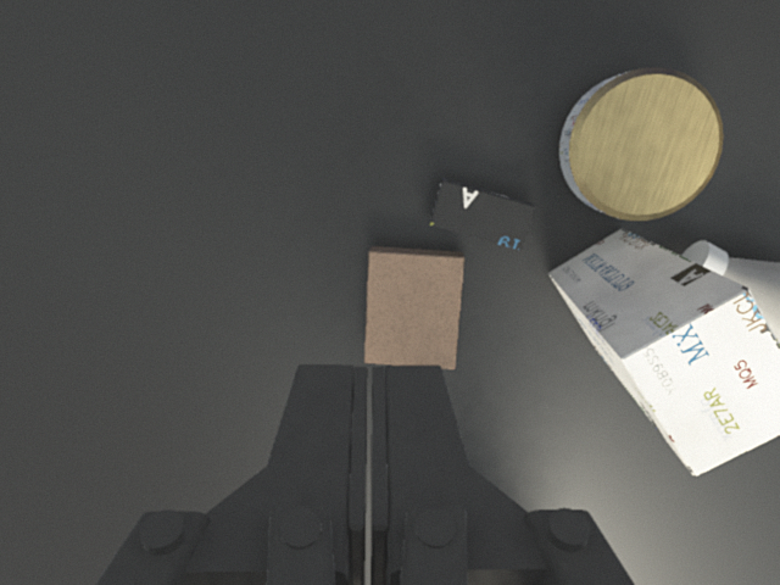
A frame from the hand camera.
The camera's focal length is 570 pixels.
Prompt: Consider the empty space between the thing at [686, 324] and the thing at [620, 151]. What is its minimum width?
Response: 0.9 centimeters

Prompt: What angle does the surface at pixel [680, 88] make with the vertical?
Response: 90 degrees

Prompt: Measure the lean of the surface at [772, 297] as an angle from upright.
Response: 66 degrees

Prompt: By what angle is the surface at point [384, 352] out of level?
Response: 0 degrees

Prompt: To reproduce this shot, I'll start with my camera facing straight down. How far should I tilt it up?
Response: 16 degrees

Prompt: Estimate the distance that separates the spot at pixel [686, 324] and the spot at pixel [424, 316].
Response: 17.6 centimeters

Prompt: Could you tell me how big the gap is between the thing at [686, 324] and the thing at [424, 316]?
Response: 5.7 centimeters

